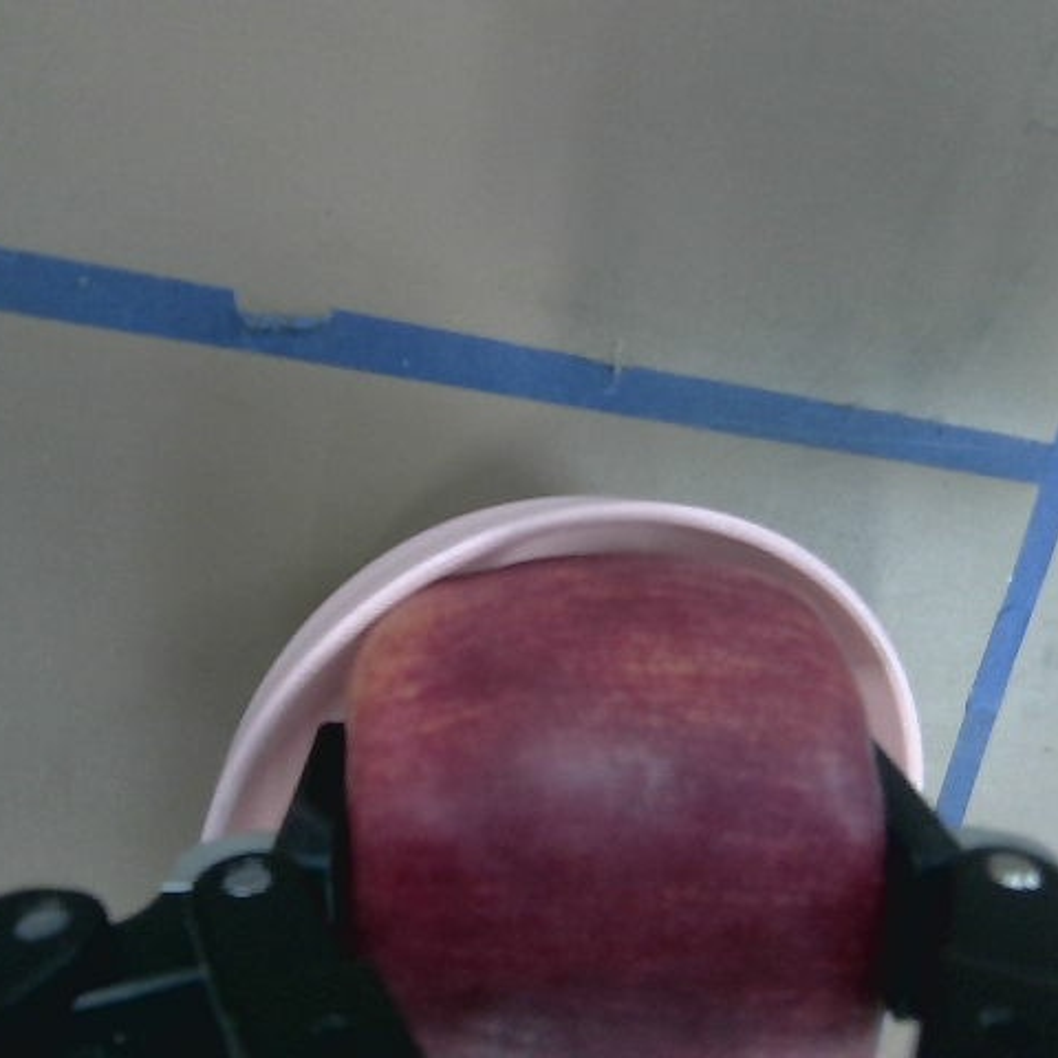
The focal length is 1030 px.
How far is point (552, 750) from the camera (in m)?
0.122
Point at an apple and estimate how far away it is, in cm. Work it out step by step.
Position in the image: (613, 787)
Edge pixels: (349, 805), (880, 805)
Size in pixels = 880 − 349 = 531 px
Actual size ≈ 6.4 cm
Distance = focal length × actual size ÷ size in pixels = 1030 × 6.4 ÷ 531 = 12.4 cm
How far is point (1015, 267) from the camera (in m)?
0.219
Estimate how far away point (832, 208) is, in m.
0.202
